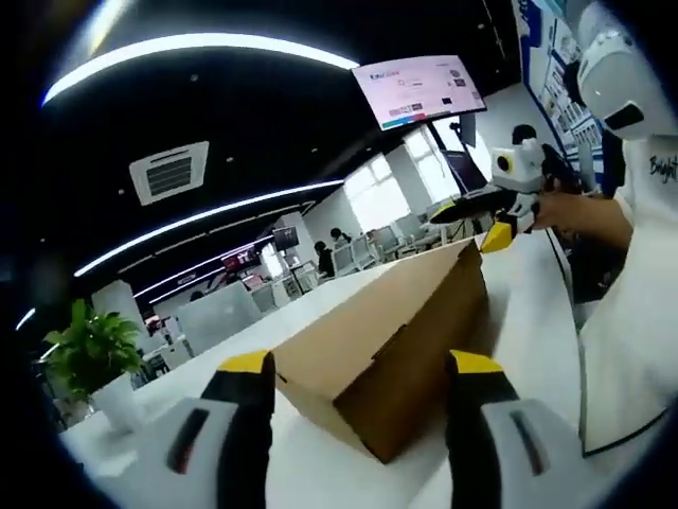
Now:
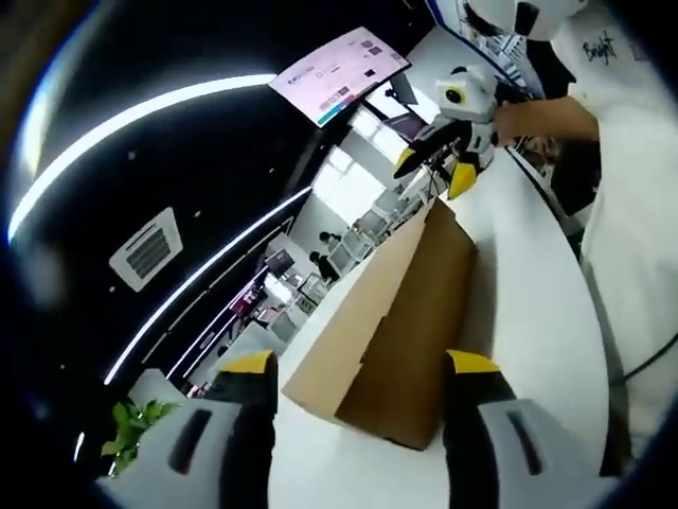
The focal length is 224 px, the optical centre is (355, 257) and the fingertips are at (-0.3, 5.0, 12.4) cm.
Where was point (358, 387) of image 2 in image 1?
[362, 382]
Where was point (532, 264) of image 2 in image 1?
[537, 334]
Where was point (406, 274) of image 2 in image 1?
[431, 295]
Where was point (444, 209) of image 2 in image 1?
[476, 253]
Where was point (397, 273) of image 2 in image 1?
[422, 290]
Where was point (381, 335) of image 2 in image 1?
[397, 341]
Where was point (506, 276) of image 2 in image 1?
[508, 338]
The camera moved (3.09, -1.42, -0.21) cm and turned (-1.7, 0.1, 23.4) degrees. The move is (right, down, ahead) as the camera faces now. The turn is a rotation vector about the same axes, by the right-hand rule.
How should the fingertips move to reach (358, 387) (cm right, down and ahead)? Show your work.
Same point in image 1: (362, 382)
Lens distortion: too large to triangulate
Depth ≈ 12.9 cm
Right of the camera ≈ 0.2 cm
Down from the camera ≈ 8.5 cm
From the fingertips = (right, down, depth) - fingertips = (0.2, 8.5, 12.9) - (-0.3, 5.0, 12.4) = (0.5, 3.5, 0.5) cm
Is that point where the fingertips would close? no
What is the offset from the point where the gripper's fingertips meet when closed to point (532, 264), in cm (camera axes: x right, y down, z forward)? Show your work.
Same point in image 1: (537, 334)
Lens distortion: too large to triangulate
Depth ≈ 18.1 cm
Right of the camera ≈ 18.6 cm
Down from the camera ≈ 0.7 cm
From the fingertips = (right, down, depth) - fingertips = (18.6, 0.7, 18.1) - (-0.3, 5.0, 12.4) = (18.9, -4.3, 5.7) cm
Is that point where the fingertips would close? no
